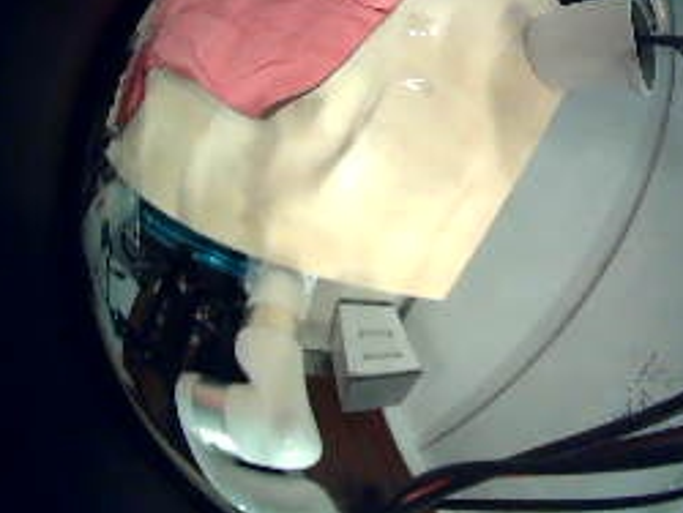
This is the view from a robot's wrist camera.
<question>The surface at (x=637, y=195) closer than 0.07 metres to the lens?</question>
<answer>no</answer>
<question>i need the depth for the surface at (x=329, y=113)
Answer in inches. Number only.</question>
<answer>9.8</answer>
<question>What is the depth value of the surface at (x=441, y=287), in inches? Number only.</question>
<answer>16.8</answer>
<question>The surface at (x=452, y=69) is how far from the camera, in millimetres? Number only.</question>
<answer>193</answer>
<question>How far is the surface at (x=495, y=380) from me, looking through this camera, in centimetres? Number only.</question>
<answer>64.3</answer>
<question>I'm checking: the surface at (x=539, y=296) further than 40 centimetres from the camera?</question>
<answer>yes</answer>
